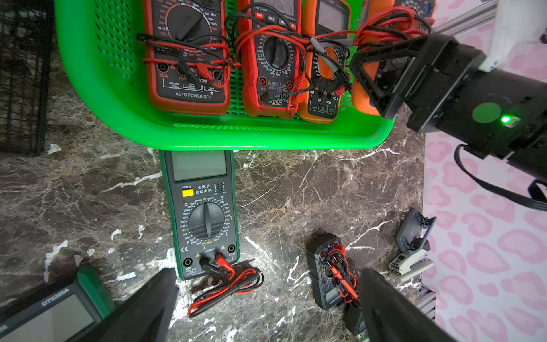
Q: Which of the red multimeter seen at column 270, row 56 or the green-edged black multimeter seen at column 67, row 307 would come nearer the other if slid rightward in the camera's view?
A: the green-edged black multimeter
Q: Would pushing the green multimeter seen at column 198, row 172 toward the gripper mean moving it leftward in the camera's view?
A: no
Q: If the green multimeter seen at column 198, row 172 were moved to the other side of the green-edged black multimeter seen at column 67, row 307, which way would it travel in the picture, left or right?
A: left
